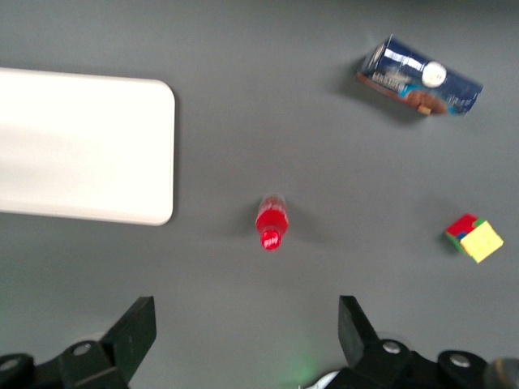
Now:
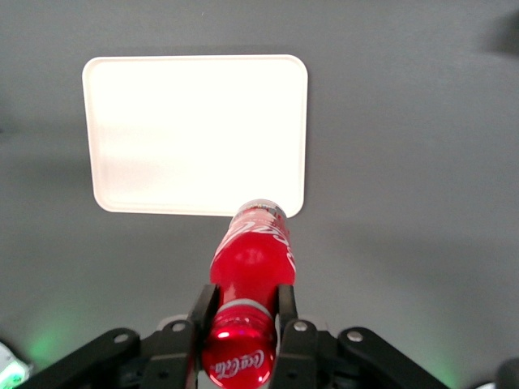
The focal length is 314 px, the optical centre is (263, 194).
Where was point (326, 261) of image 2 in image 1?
[195, 264]
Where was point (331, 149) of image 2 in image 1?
[198, 166]
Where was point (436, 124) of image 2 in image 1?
[288, 150]
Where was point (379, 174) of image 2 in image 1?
[240, 191]
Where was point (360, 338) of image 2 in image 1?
on the gripper
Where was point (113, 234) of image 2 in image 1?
[2, 230]
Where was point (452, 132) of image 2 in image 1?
[301, 158]
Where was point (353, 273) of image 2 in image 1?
[219, 275]
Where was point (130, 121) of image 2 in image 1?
[16, 128]
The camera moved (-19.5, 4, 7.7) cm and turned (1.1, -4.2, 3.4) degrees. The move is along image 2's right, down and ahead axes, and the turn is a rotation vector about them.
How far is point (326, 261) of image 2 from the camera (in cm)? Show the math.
Match in image 1: (195, 264)
Lens distortion: small
With the camera's turn undone = (195, 264) rotated by (-1.1, 4.2, -3.4) degrees = (223, 273)
Disparity in x = 223 − 326 = -103 px
Pixels from centre = 223 − 263 = -40 px
Depth = (focal length × move right − pixels from centre × move ahead) / disparity = (314 × (-19.5) − (-40) × 7.7) / (-103) = (-6123 − (-308)) / (-103) = -5815 / (-103) = 56.5 cm
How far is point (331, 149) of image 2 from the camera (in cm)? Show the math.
Match in image 1: (198, 166)
Lens distortion: small
With the camera's turn undone = (198, 166) rotated by (-1.1, 4.2, -3.4) degrees = (220, 176)
Disparity in x = 220 − 331 = -111 px
Pixels from centre = 220 − 263 = -43 px
Depth = (focal length × move right − pixels from centre × move ahead) / disparity = (314 × (-19.5) − (-43) × 7.7) / (-111) = (-6123 − (-331.1)) / (-111) = -5791.9 / (-111) = 52.2 cm
